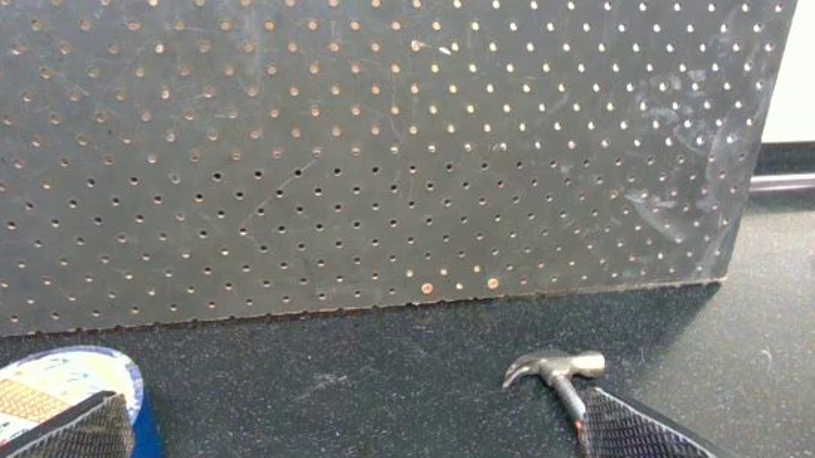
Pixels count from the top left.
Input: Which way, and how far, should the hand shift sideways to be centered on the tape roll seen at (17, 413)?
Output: Left by 16.3 centimeters
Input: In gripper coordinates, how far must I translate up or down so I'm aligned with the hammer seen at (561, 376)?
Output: Down by 13.3 centimeters
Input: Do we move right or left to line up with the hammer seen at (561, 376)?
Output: Right
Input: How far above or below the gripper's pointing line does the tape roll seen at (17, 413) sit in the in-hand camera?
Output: Down by 10.5 centimeters
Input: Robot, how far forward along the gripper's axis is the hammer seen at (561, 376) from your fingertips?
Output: 14.9 centimeters
